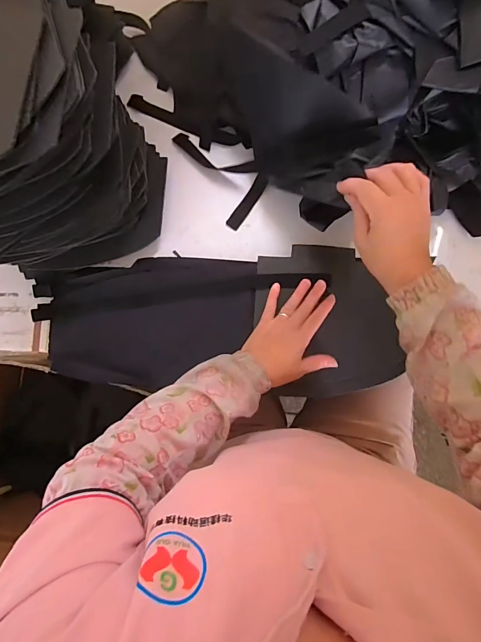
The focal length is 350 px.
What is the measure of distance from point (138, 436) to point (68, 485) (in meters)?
0.075

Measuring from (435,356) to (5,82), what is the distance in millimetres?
494

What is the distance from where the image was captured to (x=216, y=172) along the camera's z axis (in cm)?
56.7

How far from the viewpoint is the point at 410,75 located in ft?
1.523

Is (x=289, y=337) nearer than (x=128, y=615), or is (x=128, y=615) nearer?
(x=128, y=615)

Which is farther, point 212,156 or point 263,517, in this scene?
point 212,156

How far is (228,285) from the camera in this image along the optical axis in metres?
0.528

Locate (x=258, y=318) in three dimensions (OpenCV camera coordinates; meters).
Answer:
(0.027, -0.004, 0.515)

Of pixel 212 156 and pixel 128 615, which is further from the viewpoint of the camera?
pixel 212 156

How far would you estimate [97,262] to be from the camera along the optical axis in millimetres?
562

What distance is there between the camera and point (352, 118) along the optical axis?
1.523ft

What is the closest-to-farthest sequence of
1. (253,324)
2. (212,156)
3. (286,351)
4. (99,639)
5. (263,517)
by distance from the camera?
(99,639) < (263,517) < (286,351) < (253,324) < (212,156)

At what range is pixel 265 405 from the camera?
1.971 feet

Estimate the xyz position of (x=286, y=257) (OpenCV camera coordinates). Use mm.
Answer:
(68, -94, 521)

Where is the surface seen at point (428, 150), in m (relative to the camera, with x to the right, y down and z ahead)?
(0.273, -0.247, 0.515)

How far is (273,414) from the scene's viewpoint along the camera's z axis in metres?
0.611

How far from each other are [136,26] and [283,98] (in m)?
0.298

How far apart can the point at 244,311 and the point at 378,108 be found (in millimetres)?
328

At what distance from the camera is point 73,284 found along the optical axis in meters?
0.547

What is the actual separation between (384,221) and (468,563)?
29.0 centimetres

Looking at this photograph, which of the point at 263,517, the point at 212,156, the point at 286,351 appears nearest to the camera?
the point at 263,517

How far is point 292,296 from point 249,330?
0.079 meters

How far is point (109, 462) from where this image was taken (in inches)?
13.53
